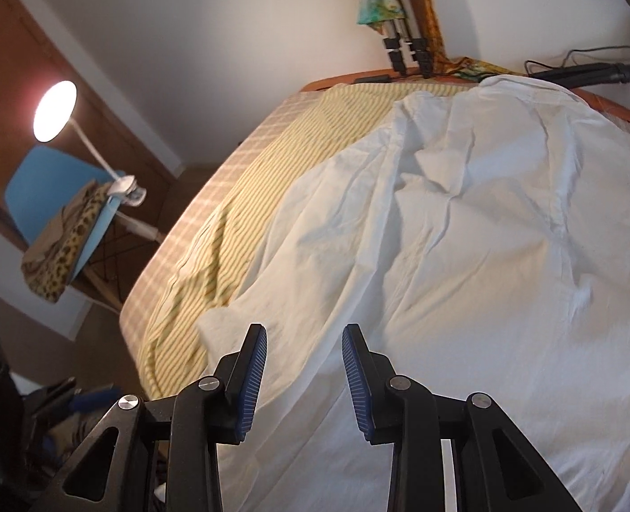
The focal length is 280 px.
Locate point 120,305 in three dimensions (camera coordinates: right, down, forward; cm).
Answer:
(-57.8, 14.8, 66.3)

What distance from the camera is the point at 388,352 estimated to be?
0.155m

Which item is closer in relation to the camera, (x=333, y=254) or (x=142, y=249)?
(x=333, y=254)

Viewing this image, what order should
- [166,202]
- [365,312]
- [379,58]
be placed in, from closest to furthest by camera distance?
[365,312] < [379,58] < [166,202]

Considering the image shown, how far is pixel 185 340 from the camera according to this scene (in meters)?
0.254

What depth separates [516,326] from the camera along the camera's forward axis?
0.125 metres

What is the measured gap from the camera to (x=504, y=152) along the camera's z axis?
193 mm

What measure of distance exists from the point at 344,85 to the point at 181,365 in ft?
1.527

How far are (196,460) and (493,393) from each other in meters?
0.148

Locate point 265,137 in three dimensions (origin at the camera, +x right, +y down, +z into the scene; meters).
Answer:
(-0.083, -0.201, 0.432)

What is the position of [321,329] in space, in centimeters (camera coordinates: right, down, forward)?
(0.5, 5.1, 18.6)

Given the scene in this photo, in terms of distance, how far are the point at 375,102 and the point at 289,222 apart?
0.746ft

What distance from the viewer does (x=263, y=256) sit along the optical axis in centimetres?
27.0

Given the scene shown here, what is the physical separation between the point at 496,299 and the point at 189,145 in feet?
4.548

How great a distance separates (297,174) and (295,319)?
19.1cm

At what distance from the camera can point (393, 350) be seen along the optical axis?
0.508 feet

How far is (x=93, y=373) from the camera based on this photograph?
0.924 meters

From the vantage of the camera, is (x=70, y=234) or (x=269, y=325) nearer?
(x=269, y=325)

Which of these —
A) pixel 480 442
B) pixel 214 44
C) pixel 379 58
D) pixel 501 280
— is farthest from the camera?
pixel 214 44

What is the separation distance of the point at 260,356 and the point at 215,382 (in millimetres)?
29

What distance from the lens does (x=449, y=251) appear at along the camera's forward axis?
17.2 centimetres

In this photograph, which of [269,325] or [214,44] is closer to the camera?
[269,325]

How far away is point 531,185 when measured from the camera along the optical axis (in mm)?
165
